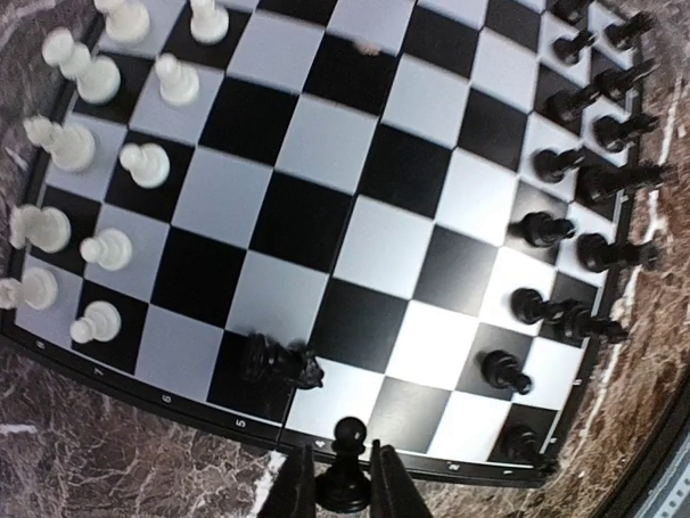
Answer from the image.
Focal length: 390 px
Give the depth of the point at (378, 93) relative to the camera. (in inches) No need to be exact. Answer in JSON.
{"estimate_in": 6}
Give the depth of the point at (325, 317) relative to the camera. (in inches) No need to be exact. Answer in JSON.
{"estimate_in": 6}
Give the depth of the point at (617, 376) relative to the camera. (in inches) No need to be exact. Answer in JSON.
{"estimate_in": 7}
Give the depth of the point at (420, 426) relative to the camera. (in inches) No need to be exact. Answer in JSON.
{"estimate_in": 6}
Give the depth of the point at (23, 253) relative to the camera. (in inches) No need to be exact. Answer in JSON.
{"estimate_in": 5}
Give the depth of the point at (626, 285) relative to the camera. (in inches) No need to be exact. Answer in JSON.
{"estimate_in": 7}
